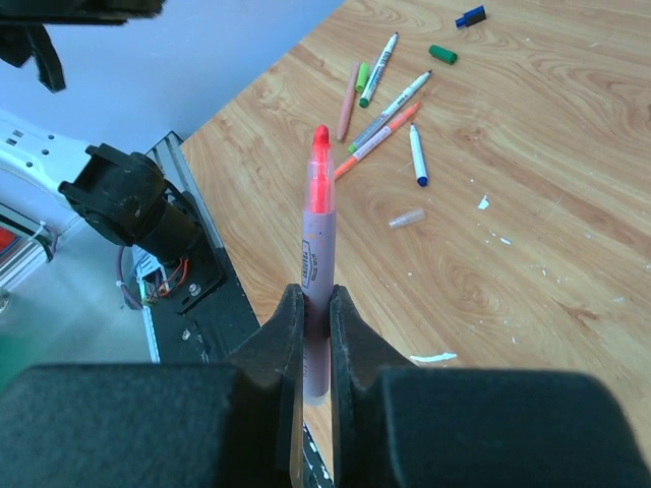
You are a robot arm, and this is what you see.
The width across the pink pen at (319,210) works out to 0.4 inches.
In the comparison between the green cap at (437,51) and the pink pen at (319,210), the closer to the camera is the pink pen.
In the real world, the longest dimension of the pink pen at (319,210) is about 3.7 inches.
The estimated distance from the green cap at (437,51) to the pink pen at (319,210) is 16.5 inches.
